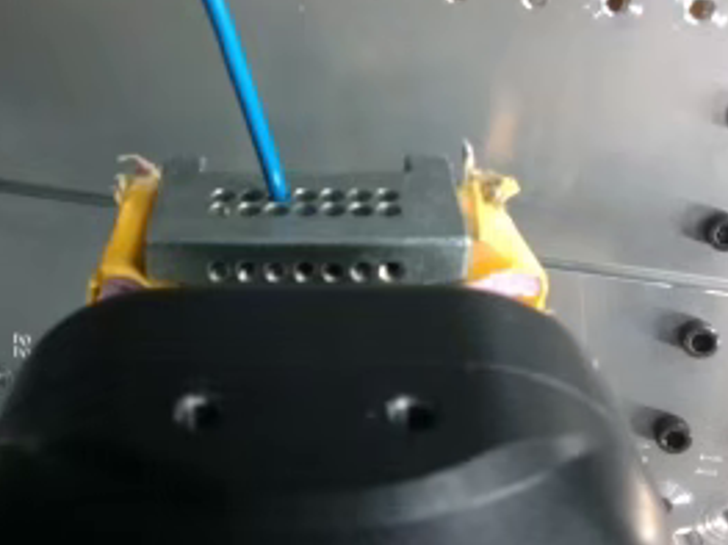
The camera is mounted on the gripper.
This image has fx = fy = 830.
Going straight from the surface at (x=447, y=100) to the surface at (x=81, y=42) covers 10.9 centimetres.
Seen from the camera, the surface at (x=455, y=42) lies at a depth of 22.7 centimetres.
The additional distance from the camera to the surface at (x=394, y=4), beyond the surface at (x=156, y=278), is 10.3 centimetres.
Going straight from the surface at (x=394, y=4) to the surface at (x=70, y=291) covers 13.7 centimetres.
